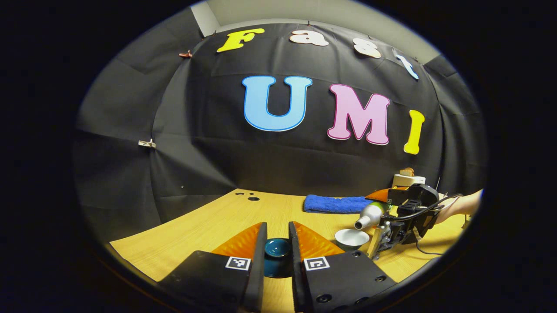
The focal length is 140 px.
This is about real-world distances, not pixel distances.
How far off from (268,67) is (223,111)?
357mm

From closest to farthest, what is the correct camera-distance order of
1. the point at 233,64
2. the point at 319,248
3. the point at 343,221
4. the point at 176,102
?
the point at 319,248 → the point at 343,221 → the point at 176,102 → the point at 233,64

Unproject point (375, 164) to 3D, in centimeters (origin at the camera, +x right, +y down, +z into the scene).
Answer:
(52.2, 2.8, 65.8)

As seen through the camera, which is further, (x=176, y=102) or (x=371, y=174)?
(x=371, y=174)

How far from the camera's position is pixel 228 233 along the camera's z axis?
29.7cm

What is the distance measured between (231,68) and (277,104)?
1.225ft

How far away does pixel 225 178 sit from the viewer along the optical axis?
726 mm

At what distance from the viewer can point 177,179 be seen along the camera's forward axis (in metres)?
0.551

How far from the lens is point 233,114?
0.624 metres

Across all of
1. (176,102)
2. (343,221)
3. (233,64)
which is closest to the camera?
(343,221)

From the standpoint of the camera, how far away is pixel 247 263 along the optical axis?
5.9cm

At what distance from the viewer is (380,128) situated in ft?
1.994

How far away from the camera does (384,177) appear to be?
669mm

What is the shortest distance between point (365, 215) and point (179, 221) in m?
0.478

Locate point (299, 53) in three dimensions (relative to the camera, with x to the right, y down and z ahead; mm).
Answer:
(102, -686, 578)

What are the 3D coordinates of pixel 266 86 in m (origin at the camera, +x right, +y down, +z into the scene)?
(-0.072, -0.406, 0.600)

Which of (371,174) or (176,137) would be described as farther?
(371,174)

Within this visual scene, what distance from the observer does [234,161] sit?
693 millimetres

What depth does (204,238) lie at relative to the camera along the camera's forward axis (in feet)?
0.801

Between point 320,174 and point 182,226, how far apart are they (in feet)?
2.115

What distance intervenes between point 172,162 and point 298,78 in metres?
0.774

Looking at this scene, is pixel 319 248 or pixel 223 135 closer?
pixel 319 248

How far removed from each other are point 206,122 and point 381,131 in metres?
0.926
